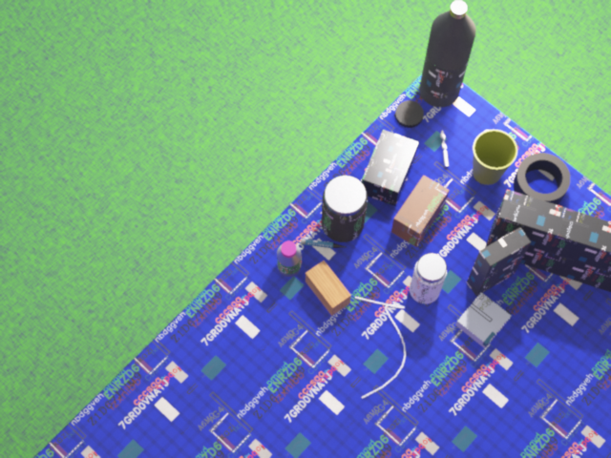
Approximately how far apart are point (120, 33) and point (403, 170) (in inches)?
52.47

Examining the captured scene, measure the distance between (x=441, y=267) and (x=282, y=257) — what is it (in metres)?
0.31

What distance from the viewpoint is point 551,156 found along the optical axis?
7.301 ft

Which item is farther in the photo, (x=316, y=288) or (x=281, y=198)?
(x=281, y=198)

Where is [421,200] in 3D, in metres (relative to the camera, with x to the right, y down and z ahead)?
(0.230, -0.056, 2.160)

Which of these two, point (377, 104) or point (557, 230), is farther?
point (377, 104)

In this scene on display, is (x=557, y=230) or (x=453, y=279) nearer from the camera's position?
(x=557, y=230)

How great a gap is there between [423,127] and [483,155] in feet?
0.47

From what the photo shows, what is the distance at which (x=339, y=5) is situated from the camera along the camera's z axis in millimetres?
3238

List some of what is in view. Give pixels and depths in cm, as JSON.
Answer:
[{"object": "block", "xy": [327, 287], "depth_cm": 211.4}]

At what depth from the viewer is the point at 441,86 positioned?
2.24 metres

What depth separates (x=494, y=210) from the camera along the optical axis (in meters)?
2.23

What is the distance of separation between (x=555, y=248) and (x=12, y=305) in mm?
1498

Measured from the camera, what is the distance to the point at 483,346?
6.948 feet

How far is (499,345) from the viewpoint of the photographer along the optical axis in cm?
212.2

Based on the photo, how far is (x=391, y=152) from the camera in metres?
2.20

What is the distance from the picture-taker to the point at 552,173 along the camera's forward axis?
2254 mm

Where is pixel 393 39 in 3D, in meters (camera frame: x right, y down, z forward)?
(0.259, -0.556, 3.194)
